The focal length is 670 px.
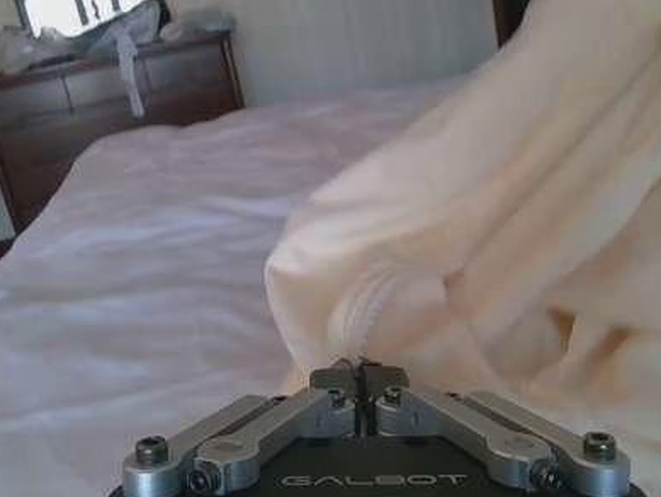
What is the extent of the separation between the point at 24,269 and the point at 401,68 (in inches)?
132.87

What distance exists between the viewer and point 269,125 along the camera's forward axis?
134.8 cm

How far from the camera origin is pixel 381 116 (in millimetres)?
1226

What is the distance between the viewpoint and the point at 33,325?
45.5cm

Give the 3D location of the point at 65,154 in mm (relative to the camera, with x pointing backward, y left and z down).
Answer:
(-3000, 1202, -429)

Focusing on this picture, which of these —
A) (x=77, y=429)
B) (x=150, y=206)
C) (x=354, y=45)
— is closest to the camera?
(x=77, y=429)

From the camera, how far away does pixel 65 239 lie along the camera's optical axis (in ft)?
2.313

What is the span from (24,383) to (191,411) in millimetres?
114

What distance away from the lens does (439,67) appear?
382.8 cm

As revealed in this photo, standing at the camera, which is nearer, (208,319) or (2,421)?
(2,421)

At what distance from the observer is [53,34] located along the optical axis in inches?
117.91

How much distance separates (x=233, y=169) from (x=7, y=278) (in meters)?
0.368

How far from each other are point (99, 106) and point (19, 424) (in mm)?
2892

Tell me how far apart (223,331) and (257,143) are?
744 millimetres

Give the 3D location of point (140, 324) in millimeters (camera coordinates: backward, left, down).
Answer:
(-433, 123, 49)

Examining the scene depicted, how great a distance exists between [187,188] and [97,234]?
178 mm

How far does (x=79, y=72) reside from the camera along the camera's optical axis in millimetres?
2926

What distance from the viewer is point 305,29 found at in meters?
3.601

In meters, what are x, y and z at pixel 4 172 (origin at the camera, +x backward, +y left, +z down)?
(-2.953, 1.460, -0.339)

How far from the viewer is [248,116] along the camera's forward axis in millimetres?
1607

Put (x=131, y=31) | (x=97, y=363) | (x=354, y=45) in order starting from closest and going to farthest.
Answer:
(x=97, y=363), (x=131, y=31), (x=354, y=45)

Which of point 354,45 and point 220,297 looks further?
point 354,45

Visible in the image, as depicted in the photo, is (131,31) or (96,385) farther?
(131,31)
